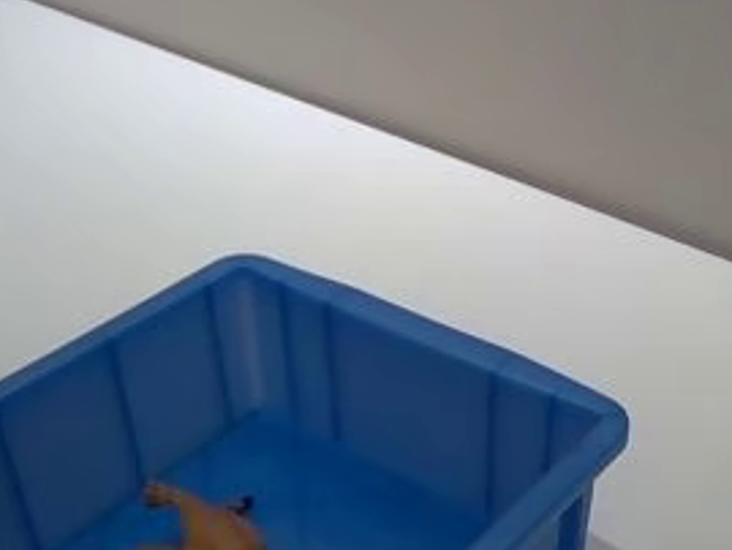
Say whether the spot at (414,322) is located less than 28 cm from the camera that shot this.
no
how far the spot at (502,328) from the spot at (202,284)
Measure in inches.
6.2 in
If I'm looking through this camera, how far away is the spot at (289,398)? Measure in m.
0.442 m
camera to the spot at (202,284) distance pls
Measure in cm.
41.6 cm
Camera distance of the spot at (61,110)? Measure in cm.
74.3 cm
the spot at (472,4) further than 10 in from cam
yes
